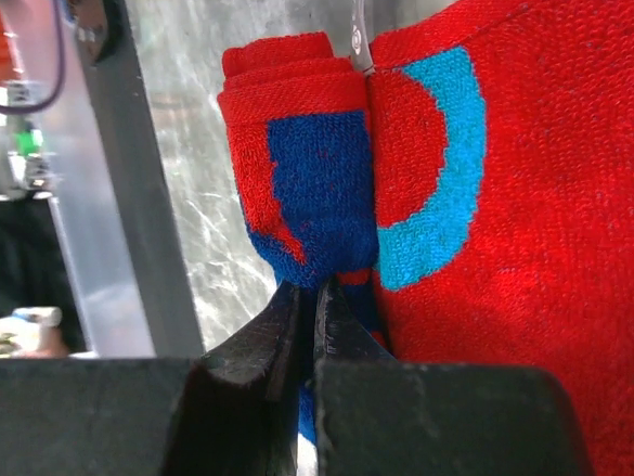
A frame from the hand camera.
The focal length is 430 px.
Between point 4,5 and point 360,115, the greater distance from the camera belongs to point 4,5.
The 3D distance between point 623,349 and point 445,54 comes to 7.5 cm.
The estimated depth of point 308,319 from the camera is 10.1 cm.
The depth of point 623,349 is 8.4 cm.
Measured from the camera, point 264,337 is 8.9 cm away.
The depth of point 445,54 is 10.0 cm.
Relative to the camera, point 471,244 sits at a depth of 10.5 cm.
